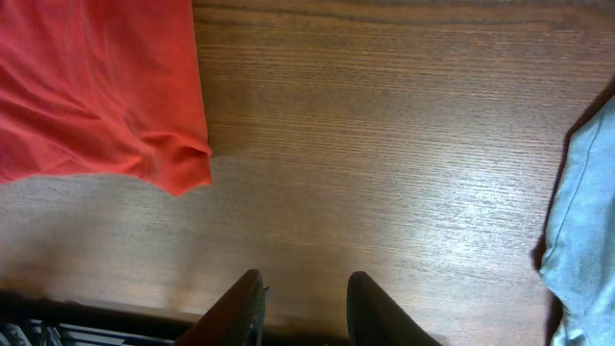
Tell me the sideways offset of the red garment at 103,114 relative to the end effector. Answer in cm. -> 15.5 centimetres to the left.
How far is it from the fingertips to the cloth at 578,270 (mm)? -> 248 millimetres.
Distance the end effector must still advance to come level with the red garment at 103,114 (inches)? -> 6.3 inches.
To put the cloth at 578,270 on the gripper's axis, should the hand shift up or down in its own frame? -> Down.
